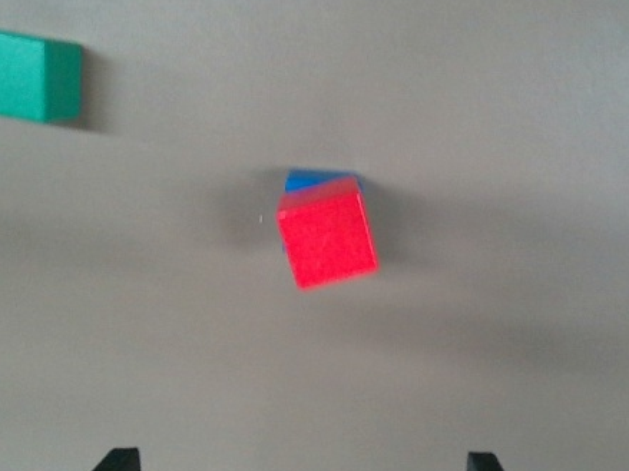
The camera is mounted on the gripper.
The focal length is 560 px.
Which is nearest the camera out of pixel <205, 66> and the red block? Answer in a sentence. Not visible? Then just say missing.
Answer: Pretty sure it's the red block.
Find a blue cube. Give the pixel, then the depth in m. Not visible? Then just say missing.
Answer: <317, 178>, 0.38 m
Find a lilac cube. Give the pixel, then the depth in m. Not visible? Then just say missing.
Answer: missing
